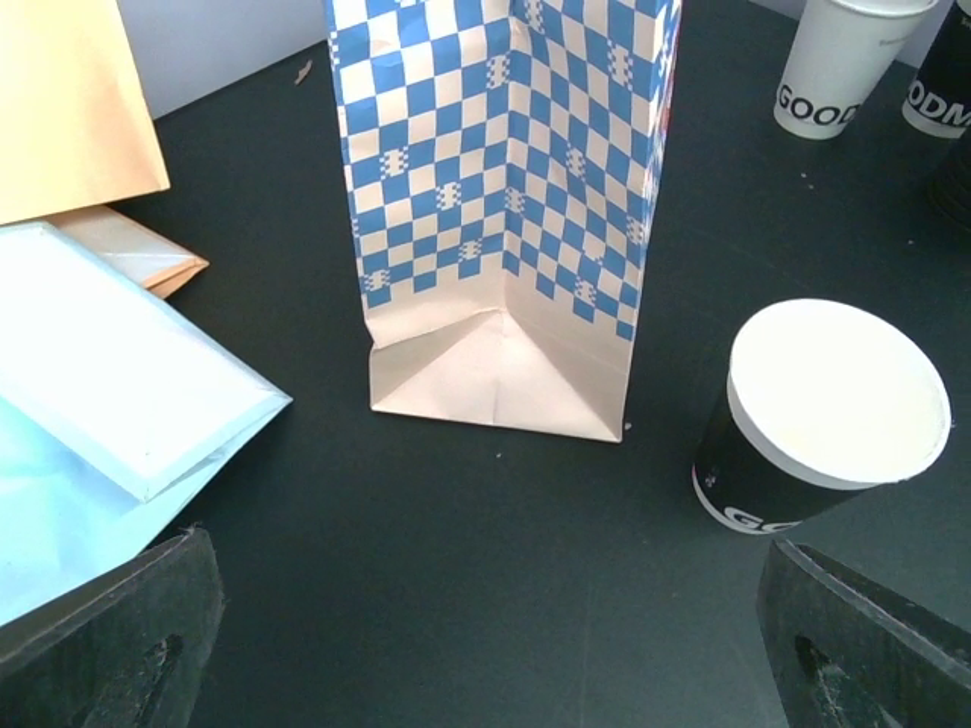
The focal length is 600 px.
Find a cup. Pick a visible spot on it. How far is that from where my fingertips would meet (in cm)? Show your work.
Where the fingertips would meet: pixel (491, 573), depth: about 9.6 cm
Cup: pixel (835, 408), depth: about 24.2 cm
Ahead = object depth - fingertip depth = 24.2 - 9.6 = 14.6 cm
Right of the fingertips: about 14.2 cm
Down from the fingertips: about -1.6 cm
Distance = sqrt(ahead^2 + right^2 + down^2) = sqrt(14.6^2 + 14.2^2 + (-1.6)^2) = 20.4 cm
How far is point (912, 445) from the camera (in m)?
0.230
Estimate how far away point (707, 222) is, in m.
0.452
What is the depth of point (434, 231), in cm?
26.4
